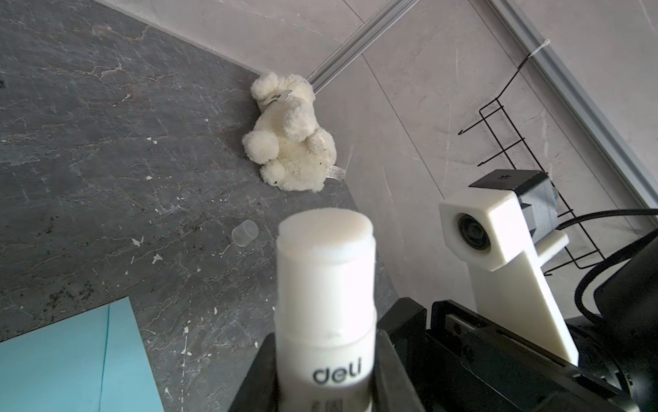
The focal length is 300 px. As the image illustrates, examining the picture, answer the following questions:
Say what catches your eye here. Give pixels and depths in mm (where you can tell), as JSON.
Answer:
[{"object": "envelope", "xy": [34, 383], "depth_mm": 211}, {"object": "small clear cap", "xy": [244, 233]}, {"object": "glue stick", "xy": [325, 298], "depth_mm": 64}]

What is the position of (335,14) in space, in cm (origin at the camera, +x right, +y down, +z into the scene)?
(1.5, -40.9, 65.7)

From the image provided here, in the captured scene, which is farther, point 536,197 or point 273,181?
point 273,181

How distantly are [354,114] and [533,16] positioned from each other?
1.398 feet

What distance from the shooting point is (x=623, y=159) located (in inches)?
20.45

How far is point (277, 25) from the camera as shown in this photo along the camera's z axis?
607mm

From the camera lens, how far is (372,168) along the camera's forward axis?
2.565ft

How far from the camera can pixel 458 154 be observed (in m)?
0.674

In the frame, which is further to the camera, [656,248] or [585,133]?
[585,133]

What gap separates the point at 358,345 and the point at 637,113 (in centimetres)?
72.1

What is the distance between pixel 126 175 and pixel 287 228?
329 mm

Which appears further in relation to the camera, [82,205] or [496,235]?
[82,205]

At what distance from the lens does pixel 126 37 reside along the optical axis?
40.3 centimetres

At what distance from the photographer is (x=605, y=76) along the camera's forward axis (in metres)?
0.537

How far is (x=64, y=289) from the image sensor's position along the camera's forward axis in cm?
24.3

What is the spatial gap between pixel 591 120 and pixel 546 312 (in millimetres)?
565

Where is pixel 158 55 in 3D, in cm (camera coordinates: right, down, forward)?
(-25.7, -21.3, 43.7)

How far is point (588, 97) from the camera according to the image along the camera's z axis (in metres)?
0.532
